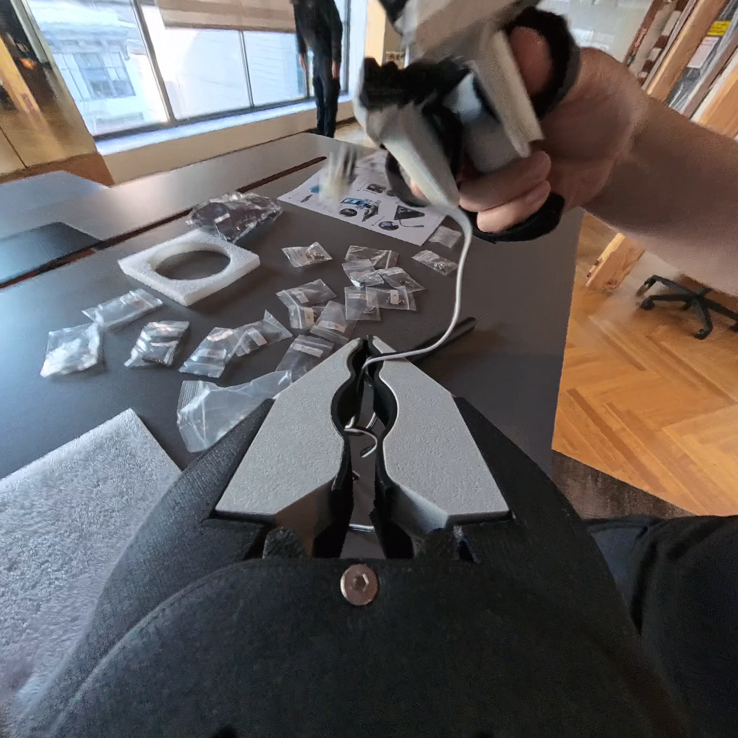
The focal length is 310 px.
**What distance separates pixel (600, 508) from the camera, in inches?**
50.9 inches

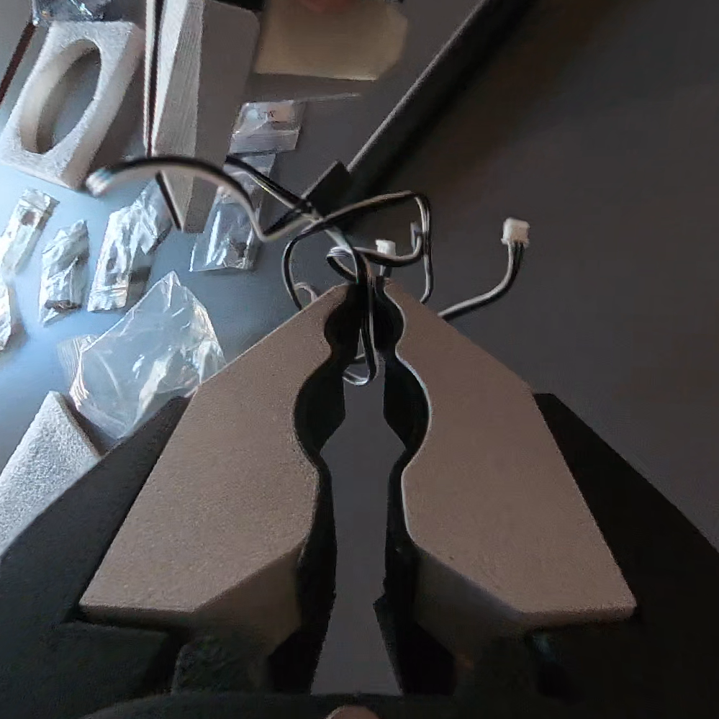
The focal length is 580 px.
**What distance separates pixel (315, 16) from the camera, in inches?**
5.4 inches

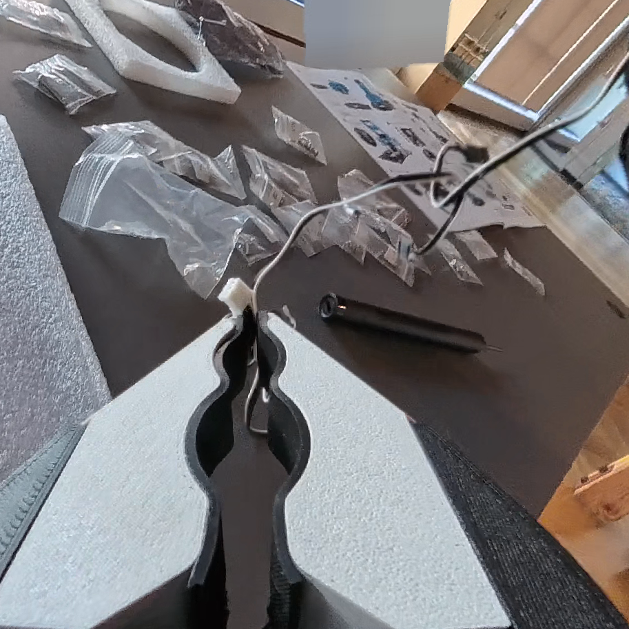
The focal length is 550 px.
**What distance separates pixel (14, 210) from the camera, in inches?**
9.4 inches

